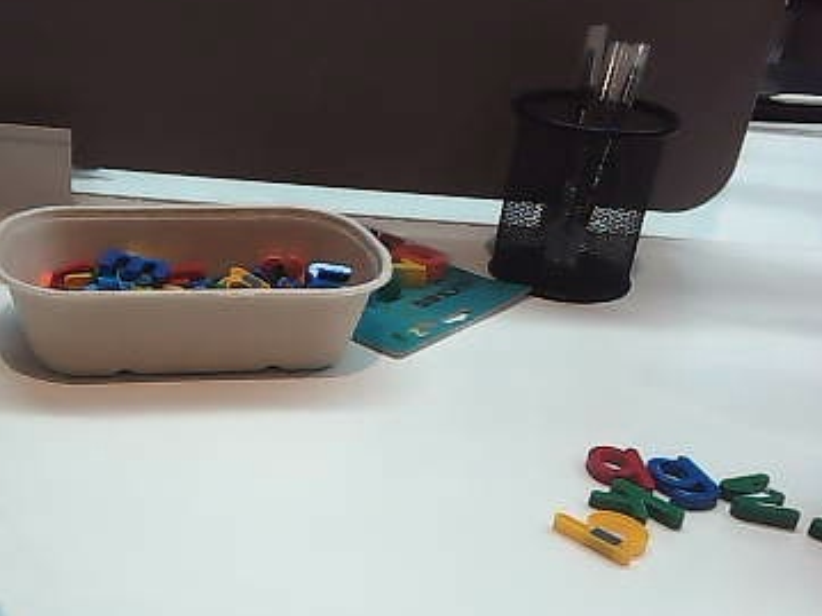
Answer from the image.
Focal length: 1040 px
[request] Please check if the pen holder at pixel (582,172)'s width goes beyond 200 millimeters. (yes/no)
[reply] no
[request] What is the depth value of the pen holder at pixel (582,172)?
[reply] roughly 22.3 inches
